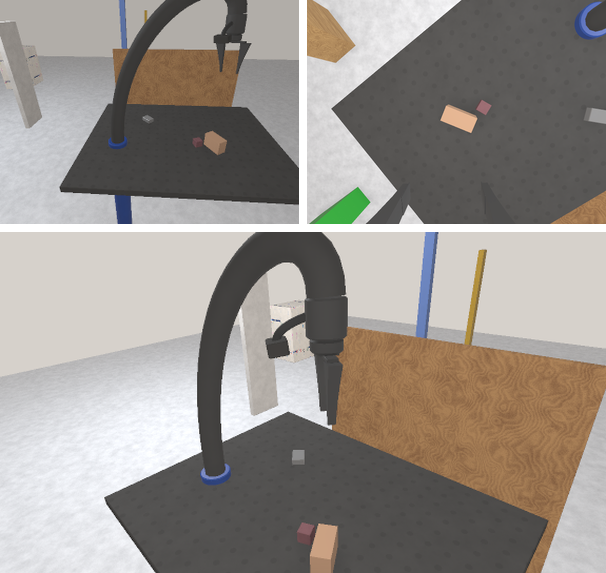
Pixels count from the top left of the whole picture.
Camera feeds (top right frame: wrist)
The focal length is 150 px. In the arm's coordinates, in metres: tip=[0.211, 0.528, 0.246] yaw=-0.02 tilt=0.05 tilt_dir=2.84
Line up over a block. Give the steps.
Block: pixel (459, 118)
Spot straight below the gripper: (459, 123)
Gap right in the image ~ 0.000 m
Gap up in the image ~ 0.015 m
Image right, in the arm's axes = (cos(yaw), sin(yaw)) = (cos(-0.02), sin(-0.02)) = (1.000, -0.020)
Image up, in the arm's axes = (-sin(yaw), cos(yaw)) = (0.020, 1.000)
Move = gap right * image right + gap up * image up = 0.000 * (1.000, -0.020) + 0.015 * (0.020, 1.000) = (0.000, 0.015) m
New position = tip + move = (0.211, 0.528) + (0.000, 0.015) = (0.211, 0.543) m
Length of the move = sqrt(0.000**2 + 0.015**2) = 0.015 m
Lined up before moving (within 0.02 m)? 0.015 < 0.02, so yes
